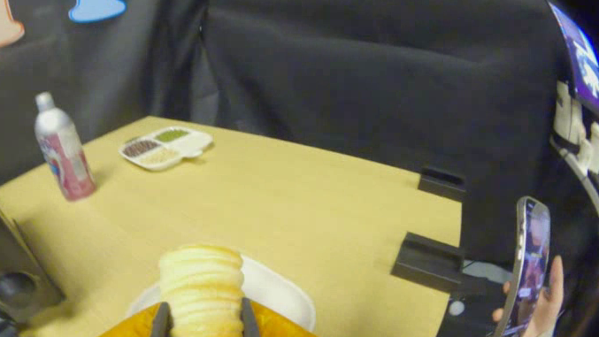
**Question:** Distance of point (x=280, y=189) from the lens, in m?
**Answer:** 0.401 meters

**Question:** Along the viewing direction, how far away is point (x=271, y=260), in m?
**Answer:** 0.280 meters

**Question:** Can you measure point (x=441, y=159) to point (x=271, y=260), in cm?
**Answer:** 65.5 centimeters

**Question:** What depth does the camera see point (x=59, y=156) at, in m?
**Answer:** 0.332 meters

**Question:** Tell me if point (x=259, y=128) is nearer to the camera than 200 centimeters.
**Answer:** Yes

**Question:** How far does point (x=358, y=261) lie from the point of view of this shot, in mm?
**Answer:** 277 millimeters

